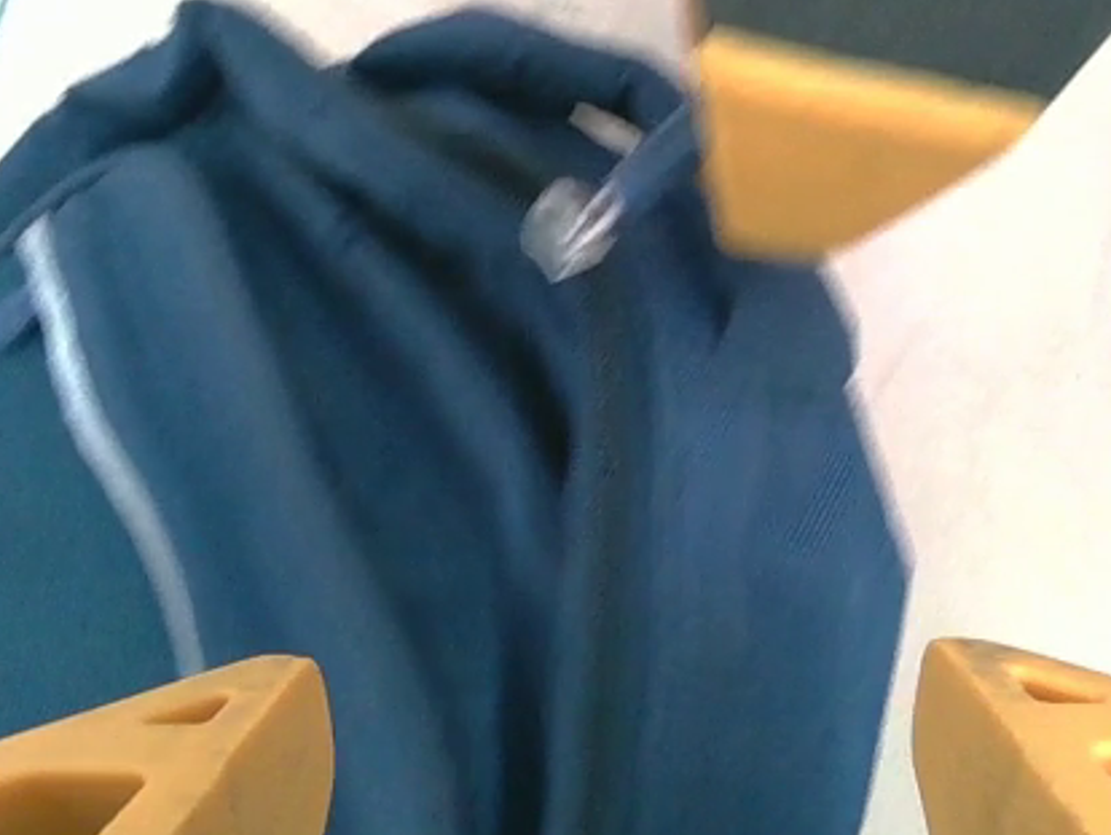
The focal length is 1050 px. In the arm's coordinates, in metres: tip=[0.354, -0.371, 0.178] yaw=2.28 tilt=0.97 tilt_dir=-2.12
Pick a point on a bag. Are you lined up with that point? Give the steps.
Bag: at (229, 385)
Going straight down, the gripper lands at: (915, 762)
Gap right in the image ≈ -0.123 m
Gap up in the image ≈ 0.074 m
Image right, in the arm's axes = (cos(yaw), sin(yaw)) = (cos(2.28), sin(2.28)) = (-0.651, 0.759)
Image up, in the arm's axes = (-sin(yaw), cos(yaw)) = (-0.759, -0.651)
Move = gap right · image right + gap up · image up = -0.123 · (-0.651, 0.759) + 0.074 · (-0.759, -0.651) = (0.024, -0.142) m
New position = tip + move = (0.354, -0.371) + (0.024, -0.142) = (0.378, -0.513) m
Distance to move = √(0.024² + (-0.142)²) = 0.144 m
Lined up (within 0.02 m)? 0.144 ≥ 0.02, so no
